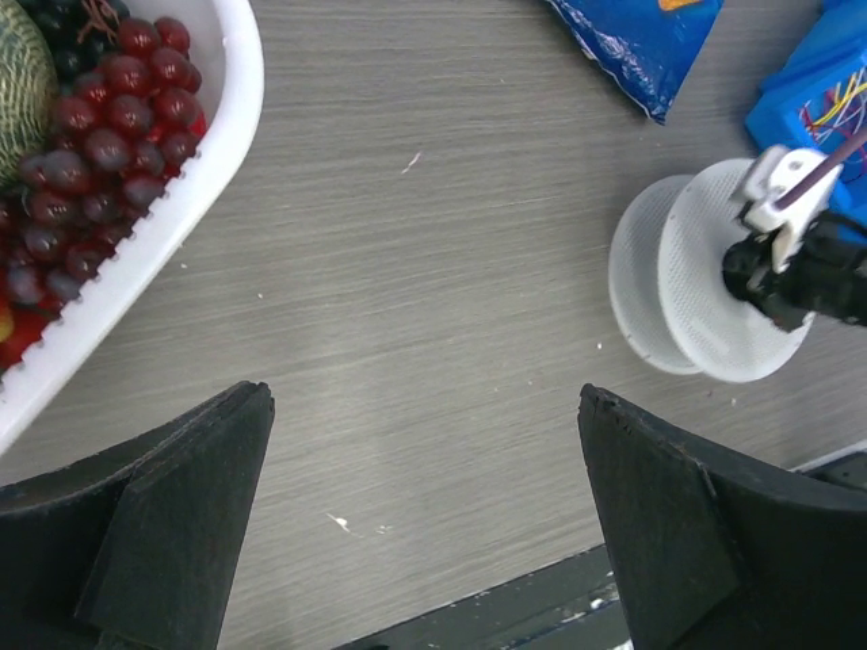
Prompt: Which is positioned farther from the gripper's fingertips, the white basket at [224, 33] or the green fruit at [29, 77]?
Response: the green fruit

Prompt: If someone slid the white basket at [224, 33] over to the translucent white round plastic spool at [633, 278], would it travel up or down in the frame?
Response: down

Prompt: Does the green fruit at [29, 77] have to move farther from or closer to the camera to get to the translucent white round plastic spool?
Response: farther

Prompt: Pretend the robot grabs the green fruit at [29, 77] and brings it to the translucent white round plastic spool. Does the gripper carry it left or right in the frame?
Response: right

